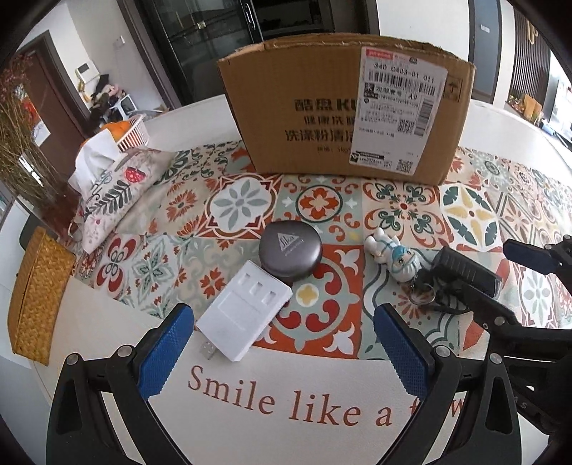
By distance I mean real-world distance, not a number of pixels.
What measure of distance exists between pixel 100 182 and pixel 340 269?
1.271 feet

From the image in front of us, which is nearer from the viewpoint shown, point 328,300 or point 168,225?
point 328,300

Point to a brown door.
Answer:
(46, 93)

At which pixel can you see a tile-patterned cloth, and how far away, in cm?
(464, 214), 18.5 cm

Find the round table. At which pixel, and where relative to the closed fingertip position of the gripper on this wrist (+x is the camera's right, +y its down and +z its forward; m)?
[107,322], offset (-0.232, 0.069, 0.076)

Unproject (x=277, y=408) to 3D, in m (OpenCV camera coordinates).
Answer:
(-0.005, 0.129, 0.136)

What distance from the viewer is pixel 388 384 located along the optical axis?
129mm

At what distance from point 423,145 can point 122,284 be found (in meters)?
0.389

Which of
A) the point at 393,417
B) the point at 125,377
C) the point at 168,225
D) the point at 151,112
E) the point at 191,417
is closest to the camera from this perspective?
the point at 125,377

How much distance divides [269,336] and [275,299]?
3.3cm

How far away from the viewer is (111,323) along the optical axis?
20.5cm

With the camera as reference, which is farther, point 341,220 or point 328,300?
point 341,220

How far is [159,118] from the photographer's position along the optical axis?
570mm

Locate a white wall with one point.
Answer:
(93, 39)

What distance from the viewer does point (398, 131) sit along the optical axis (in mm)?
168

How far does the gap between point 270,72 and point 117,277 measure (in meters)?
0.309

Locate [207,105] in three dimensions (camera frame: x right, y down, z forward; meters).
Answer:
(-0.211, -0.383, 0.498)

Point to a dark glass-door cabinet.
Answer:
(200,43)

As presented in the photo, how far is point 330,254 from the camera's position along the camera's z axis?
0.197 m

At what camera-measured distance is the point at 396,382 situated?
12.8 centimetres

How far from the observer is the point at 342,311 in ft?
0.554

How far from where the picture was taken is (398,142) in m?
0.178
